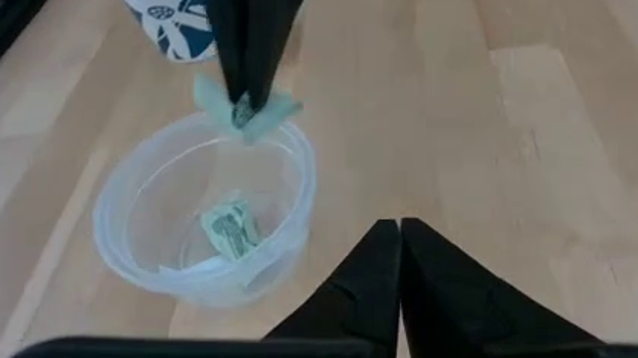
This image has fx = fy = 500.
Operator: For pixel (x=325, y=133) and pixel (x=402, y=192), how much farther from the camera is the first, in meters? Tell me briefly.
Robot: 0.044 m, approximately.
Operator: what is distance of pixel (x=49, y=287) to the camera
Use meters. Answer in a sentence.
Robot: The camera is 0.276 m from pixel (x=49, y=287).
Operator: I want to know how far pixel (x=635, y=137) is from the camera. Use meters. Tell me briefly.
Robot: Roughly 0.263 m from the viewpoint.
Operator: What is the depth value of pixel (x=509, y=151), in meters? Tell me briefly.
Robot: 0.274 m.
Operator: Give me the range from the camera to pixel (x=483, y=274). Use meters. Tell me briefly.
Robot: 0.077 m, roughly.
Operator: I want to know how far pixel (x=156, y=303) is from the camera. Use meters. Tell me briefly.
Robot: Maybe 0.257 m.
Operator: Quick check: how far is pixel (x=509, y=151) from pixel (x=325, y=133), in meters? Tell me briefly.
Robot: Roughly 0.112 m in a straight line.
